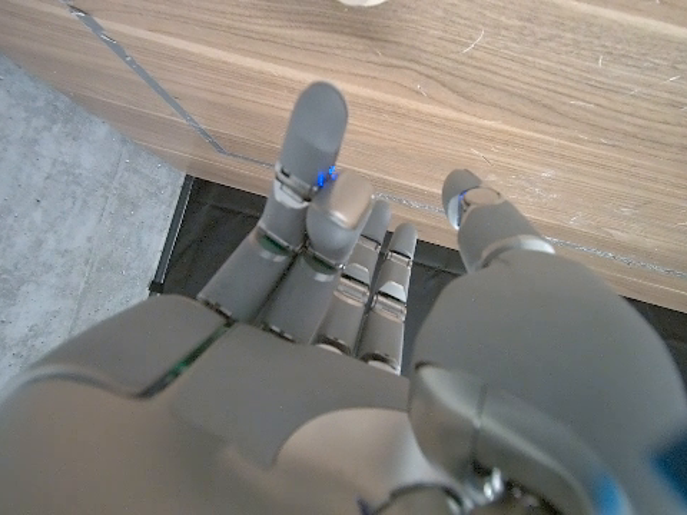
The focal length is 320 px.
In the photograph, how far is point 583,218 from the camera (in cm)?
37.5

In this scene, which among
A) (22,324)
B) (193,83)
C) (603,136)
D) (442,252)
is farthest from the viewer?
(442,252)

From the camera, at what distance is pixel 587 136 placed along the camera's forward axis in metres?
0.236

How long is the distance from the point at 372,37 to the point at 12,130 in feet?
1.740

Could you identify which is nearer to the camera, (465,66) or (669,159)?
(465,66)

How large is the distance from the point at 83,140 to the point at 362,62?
1.831ft

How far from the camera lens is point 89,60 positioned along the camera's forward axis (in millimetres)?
366

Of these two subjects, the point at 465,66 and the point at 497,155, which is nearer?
the point at 465,66

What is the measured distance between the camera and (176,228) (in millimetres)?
827

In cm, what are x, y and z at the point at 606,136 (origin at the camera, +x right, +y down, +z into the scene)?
(19.4, -8.2, 23.0)

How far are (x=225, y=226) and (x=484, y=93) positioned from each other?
698 millimetres

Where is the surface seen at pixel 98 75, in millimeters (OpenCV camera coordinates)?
(-288, -198, 397)

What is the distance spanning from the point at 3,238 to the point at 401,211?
0.600m

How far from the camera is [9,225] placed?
485mm

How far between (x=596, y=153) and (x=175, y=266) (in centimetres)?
84.6

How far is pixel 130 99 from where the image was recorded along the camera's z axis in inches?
17.28

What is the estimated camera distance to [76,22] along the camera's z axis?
0.984 feet

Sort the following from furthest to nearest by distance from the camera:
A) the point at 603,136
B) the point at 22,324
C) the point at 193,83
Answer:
the point at 22,324, the point at 193,83, the point at 603,136

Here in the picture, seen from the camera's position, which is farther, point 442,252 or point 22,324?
point 442,252

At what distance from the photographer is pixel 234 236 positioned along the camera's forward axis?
799 mm

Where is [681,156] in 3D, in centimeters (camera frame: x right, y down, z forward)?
(24.7, -6.8, 22.5)

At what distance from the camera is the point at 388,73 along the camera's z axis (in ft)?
0.781

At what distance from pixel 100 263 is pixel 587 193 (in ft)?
2.653
